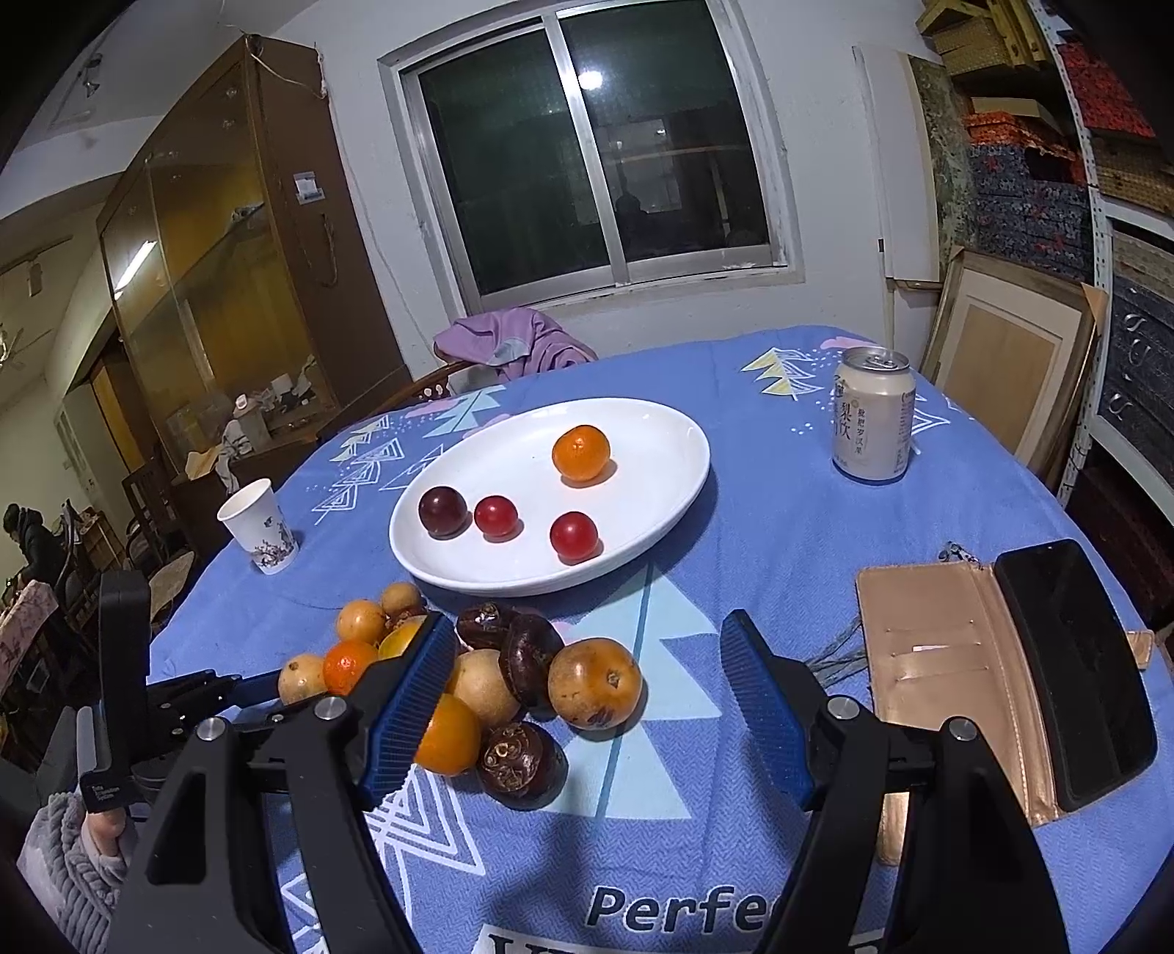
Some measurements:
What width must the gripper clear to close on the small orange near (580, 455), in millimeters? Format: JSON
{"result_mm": 46}
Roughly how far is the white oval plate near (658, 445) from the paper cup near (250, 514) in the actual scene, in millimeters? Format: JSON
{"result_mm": 395}
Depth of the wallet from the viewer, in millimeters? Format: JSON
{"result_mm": 166}
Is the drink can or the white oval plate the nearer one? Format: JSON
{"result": "drink can"}
